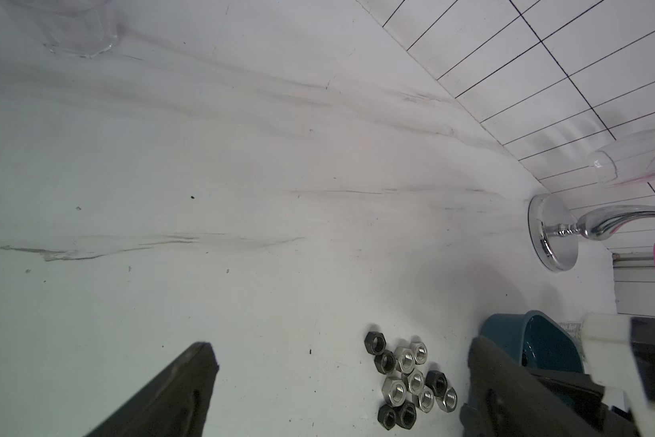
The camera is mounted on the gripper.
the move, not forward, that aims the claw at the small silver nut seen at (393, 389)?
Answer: 7.1 centimetres right; 23.0 centimetres down
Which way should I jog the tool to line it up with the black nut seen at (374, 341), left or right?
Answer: Right
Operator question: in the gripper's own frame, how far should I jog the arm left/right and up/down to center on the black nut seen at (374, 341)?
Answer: 5.0 centimetres right; 18.4 centimetres down
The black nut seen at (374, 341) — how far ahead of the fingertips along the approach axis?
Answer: Approximately 14.0 centimetres
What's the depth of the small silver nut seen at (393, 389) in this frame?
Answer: Approximately 30.4 centimetres
